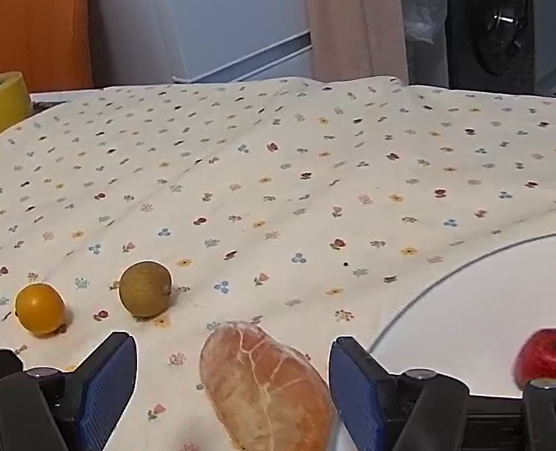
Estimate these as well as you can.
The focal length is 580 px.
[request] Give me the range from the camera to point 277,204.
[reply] 34.3 centimetres
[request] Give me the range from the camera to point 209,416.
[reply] 21.8 centimetres
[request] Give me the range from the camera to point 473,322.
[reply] 20.2 centimetres
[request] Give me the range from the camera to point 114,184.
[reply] 39.4 centimetres
